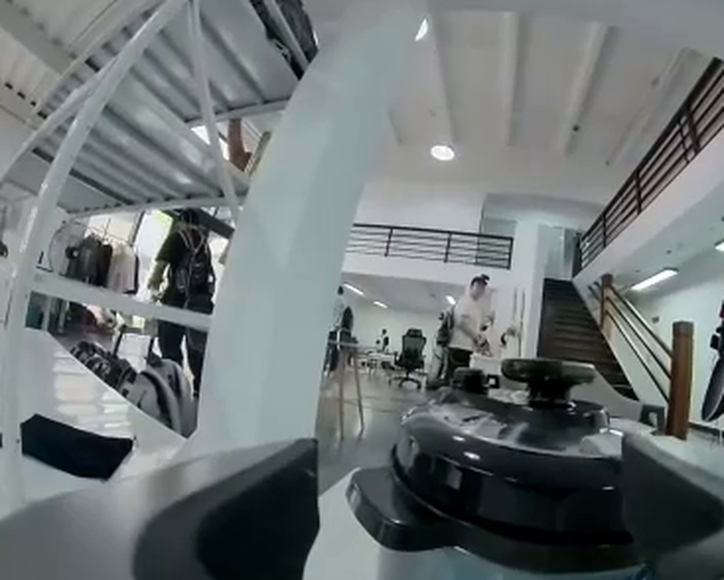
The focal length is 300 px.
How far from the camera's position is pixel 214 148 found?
0.76 m

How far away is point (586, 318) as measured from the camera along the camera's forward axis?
3.82 m

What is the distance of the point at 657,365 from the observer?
2.09 m

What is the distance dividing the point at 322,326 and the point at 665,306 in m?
5.28

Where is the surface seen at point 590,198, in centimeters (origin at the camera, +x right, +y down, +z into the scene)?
(506.7, -225.9, 532.3)

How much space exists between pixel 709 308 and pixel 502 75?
17.906ft

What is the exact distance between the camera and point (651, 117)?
3.50m

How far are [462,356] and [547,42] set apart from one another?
5480 mm

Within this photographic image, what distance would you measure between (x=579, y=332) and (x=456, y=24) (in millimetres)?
5634

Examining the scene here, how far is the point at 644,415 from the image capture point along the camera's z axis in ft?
2.62

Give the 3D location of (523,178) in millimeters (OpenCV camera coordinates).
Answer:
(3646, -2747, 6099)

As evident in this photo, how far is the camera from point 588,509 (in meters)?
0.10

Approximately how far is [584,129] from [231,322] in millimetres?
7275

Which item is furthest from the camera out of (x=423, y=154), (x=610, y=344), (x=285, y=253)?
(x=423, y=154)

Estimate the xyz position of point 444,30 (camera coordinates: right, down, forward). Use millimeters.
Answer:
(1061, -4605, 4238)

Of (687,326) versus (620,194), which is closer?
(687,326)

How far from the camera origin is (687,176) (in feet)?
5.19

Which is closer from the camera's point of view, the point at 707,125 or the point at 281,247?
the point at 281,247

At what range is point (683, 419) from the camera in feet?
4.59

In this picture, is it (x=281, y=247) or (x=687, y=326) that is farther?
(x=687, y=326)

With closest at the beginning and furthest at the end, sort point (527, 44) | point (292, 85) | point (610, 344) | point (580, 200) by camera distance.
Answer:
point (292, 85)
point (610, 344)
point (527, 44)
point (580, 200)

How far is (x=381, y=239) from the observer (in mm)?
6918

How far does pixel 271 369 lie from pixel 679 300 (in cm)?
517.2
